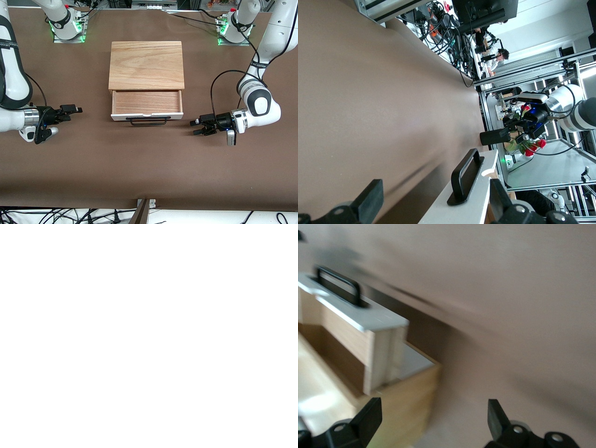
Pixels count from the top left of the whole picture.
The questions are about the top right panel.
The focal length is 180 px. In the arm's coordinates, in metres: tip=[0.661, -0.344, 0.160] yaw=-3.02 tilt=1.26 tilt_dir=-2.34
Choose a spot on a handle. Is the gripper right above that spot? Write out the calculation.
Handle: at (466, 177)
Spot straight below the gripper: (318, 195)
Offset right in the picture ~ 0.169 m
Offset up in the picture ~ 0.041 m
Picture right, in the arm's axes = (cos(yaw), sin(yaw)) = (cos(-3.02), sin(-3.02)) = (-0.993, -0.121)
Picture up, in the arm's axes = (-sin(yaw), cos(yaw)) = (0.121, -0.993)
Move = offset right * picture right + offset up * picture up = 0.169 * (-0.993, -0.121) + 0.041 * (0.121, -0.993) = (-0.163, -0.061) m
Target = tip + move = (0.661, -0.344) + (-0.163, -0.061) = (0.498, -0.405) m
Length of the move = sqrt((-0.163)**2 + (-0.061)**2) = 0.174 m
Lined up (within 0.02 m)? 0.174 >= 0.02, so no
